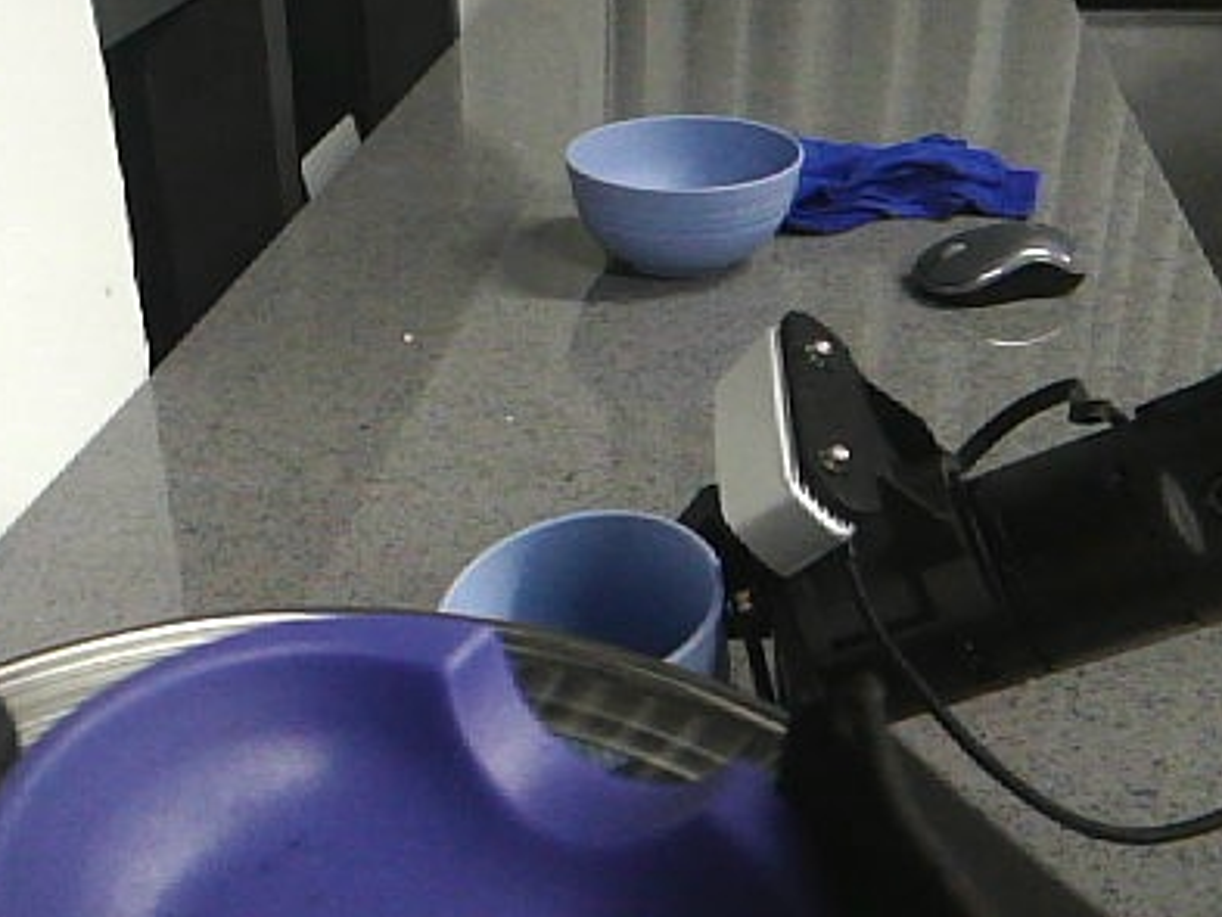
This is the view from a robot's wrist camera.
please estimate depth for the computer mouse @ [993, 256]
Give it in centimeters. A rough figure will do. 88 cm
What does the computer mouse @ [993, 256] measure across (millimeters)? 48 mm
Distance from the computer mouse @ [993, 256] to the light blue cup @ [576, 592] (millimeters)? 500 mm
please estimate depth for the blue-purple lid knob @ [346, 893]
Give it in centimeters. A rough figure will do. 9 cm
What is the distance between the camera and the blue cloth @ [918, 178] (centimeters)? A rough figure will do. 101 cm
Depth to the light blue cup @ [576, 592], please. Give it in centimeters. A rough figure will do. 48 cm
